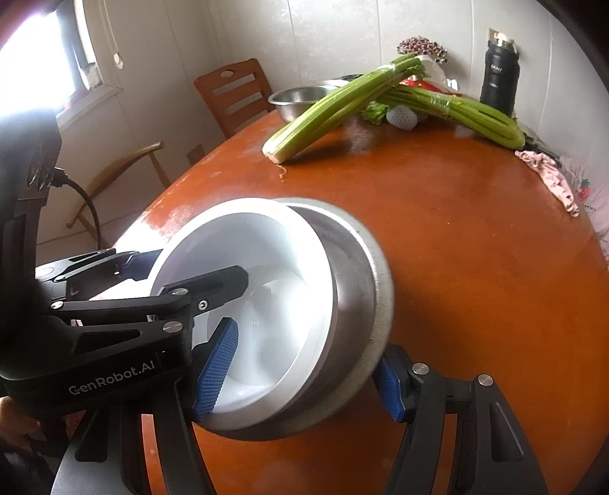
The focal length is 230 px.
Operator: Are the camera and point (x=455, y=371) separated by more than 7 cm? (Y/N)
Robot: Y
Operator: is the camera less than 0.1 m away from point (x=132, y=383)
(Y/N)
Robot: Y
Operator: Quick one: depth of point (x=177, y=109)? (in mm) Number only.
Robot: 852
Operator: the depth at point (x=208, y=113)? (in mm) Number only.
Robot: 1021
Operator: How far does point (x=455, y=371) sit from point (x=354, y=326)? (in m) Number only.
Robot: 0.12
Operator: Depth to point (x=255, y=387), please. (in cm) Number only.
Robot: 11
